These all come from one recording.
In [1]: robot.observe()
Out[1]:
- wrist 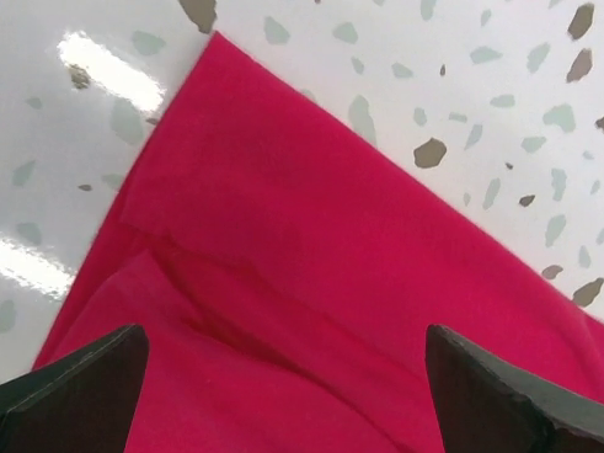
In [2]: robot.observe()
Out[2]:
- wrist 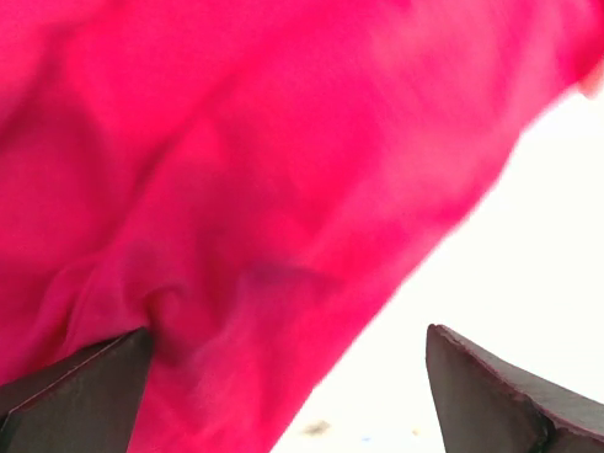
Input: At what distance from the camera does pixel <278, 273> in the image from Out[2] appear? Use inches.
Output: Approximately 5.3 inches.
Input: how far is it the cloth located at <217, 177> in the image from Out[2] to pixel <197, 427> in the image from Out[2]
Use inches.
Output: Approximately 3.0 inches.
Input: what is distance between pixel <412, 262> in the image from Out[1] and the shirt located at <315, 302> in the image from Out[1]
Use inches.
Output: Approximately 2.2 inches.
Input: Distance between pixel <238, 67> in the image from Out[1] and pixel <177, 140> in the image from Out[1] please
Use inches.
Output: Approximately 1.7 inches.
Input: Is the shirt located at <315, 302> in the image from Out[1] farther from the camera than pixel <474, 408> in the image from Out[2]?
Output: Yes.
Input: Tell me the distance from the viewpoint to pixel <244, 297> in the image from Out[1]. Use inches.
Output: Approximately 9.3 inches.
